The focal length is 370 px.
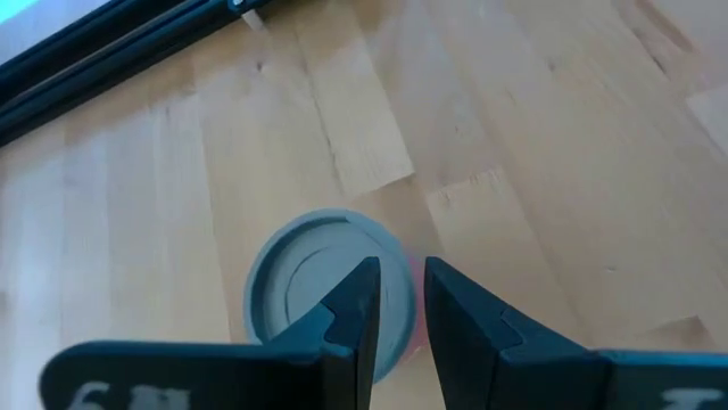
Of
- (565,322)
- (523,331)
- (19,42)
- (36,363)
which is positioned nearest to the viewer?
(523,331)

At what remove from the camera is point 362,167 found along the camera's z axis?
0.237 meters

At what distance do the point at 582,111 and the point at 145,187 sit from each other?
1.033 ft

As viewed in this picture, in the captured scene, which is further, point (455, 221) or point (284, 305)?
point (455, 221)

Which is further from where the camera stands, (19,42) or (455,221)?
(19,42)

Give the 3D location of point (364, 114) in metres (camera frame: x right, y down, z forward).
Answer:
(-0.002, -0.063, 0.248)

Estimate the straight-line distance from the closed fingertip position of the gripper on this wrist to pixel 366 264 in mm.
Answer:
16

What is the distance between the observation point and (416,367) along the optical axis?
0.193 m

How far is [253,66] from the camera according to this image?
0.966ft

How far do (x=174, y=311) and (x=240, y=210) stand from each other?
0.270 ft

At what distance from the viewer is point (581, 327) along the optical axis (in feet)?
0.574

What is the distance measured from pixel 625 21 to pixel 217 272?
0.295 m

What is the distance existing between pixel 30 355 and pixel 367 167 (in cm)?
29.8

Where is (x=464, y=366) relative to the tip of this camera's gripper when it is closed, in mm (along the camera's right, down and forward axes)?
(9, 12, -37)

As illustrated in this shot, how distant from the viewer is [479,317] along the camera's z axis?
68 mm

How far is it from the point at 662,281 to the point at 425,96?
16.1 centimetres

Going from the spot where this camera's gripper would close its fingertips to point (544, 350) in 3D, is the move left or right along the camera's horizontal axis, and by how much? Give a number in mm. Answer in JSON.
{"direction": "right", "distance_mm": 17}

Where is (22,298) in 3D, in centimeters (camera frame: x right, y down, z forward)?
(-28.5, 7.5, 30.1)

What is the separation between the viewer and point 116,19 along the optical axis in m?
0.340

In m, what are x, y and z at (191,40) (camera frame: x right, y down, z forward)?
(-0.155, -0.149, 0.323)

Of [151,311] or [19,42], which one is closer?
[151,311]

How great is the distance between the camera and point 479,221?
204 millimetres

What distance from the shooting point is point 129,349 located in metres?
0.035

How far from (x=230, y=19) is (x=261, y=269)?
0.261m

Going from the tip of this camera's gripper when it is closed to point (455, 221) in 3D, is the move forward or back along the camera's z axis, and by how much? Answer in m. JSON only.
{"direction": "forward", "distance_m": 0.099}

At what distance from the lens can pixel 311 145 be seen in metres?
0.255

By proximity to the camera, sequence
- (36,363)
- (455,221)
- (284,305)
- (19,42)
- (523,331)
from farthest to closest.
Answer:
(19,42) → (36,363) → (455,221) → (284,305) → (523,331)
